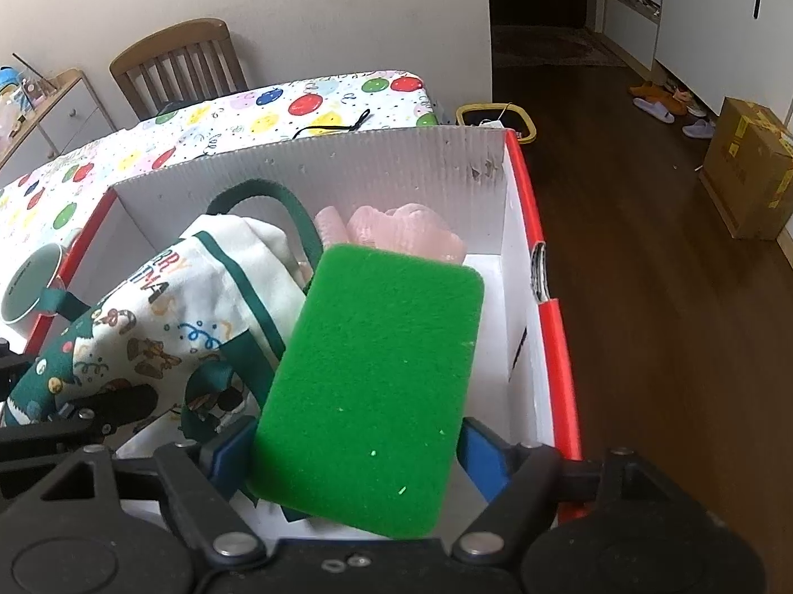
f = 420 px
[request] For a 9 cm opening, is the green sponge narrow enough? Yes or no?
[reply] Yes
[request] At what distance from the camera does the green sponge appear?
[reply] Roughly 13.2 cm
